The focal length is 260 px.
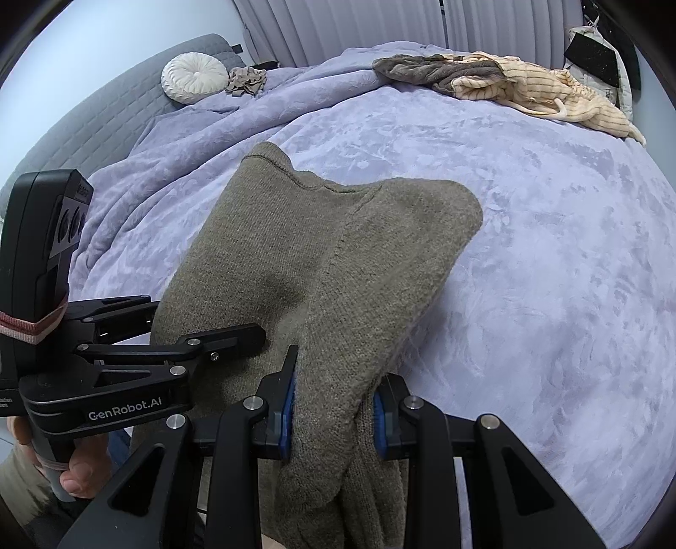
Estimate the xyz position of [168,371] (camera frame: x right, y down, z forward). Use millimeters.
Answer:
(-68, 34, 89)

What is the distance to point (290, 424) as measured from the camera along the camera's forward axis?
3.05 inches

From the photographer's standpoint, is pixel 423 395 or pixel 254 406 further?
pixel 423 395

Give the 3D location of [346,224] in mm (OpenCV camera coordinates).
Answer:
(9, -39, 152)

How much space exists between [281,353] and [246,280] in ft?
0.162

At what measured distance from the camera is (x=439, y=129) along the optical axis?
36.6 centimetres

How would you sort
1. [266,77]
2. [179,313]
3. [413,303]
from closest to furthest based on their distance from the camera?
[413,303] < [179,313] < [266,77]

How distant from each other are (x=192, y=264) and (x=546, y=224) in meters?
0.354

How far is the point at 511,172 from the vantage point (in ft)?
0.906

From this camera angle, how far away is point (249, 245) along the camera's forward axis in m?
0.160

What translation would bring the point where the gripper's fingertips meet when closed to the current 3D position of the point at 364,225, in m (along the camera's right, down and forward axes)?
(0.018, -0.072, 0.012)

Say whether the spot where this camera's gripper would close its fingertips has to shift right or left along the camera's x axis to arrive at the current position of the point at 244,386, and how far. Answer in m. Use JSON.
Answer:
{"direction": "left", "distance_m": 0.048}

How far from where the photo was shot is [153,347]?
3.92 inches

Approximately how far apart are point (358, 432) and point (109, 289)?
531 mm

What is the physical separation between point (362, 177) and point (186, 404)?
34.1 centimetres

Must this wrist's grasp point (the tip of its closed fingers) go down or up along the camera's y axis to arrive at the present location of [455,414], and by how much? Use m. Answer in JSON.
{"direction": "down", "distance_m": 0.052}

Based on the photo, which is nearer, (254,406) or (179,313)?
(254,406)

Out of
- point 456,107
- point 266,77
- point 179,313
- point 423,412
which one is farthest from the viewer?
point 266,77

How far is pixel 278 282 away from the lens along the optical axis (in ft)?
0.518

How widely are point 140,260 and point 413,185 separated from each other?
464 mm

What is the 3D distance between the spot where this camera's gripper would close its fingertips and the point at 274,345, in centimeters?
3.5

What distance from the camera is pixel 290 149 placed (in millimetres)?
437

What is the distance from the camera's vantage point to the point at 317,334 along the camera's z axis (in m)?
0.108

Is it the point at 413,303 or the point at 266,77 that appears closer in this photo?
the point at 413,303

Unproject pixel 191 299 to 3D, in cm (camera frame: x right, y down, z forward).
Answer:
(-8.3, 0.6, 13.9)

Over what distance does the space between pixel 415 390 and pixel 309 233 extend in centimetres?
13.7

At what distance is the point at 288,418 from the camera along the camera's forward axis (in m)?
0.076
